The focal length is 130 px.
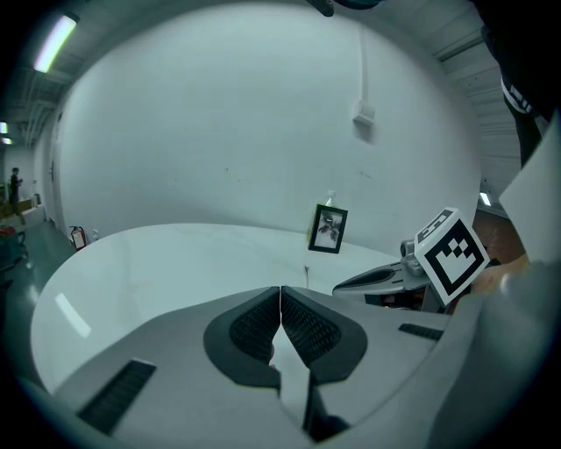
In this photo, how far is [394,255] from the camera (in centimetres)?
66.4

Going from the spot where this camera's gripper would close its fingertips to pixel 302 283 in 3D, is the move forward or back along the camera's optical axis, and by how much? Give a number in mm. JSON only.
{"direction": "forward", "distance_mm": 165}

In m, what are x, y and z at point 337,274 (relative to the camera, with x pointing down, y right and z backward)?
(0.147, 0.157, -0.326)

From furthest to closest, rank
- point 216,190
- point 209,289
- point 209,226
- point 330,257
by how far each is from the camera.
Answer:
point 216,190
point 209,226
point 330,257
point 209,289

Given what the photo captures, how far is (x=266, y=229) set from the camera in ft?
1.813

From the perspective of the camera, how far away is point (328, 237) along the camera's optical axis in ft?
1.443

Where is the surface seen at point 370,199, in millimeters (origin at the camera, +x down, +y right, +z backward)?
(-101, 444, -568)

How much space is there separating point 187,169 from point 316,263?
62.9cm

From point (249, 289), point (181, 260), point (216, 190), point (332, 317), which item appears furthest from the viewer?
point (216, 190)

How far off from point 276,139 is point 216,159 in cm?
25.6

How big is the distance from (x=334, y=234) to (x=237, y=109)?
2.043ft

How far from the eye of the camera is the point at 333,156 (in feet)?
1.679

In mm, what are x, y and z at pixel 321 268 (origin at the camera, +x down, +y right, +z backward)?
(133, 116, -342)

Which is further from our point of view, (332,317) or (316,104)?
(316,104)

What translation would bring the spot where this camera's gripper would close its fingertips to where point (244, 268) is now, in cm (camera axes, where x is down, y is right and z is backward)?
(5.7, -8.7, -17.8)

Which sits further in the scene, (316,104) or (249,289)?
(316,104)

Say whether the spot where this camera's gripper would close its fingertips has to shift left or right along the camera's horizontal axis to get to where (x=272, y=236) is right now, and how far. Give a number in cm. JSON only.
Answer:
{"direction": "left", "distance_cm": 3.3}

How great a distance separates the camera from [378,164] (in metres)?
0.526

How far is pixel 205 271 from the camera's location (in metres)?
0.249

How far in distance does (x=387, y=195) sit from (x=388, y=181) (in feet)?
0.238

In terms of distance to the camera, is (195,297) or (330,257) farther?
(330,257)

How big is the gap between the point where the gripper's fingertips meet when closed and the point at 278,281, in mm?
178

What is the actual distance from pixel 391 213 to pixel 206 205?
3.044 feet

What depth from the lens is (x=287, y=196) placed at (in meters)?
0.549

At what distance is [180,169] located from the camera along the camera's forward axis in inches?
19.43

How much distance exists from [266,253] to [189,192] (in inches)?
17.75

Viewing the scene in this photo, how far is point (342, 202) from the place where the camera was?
1.850 ft
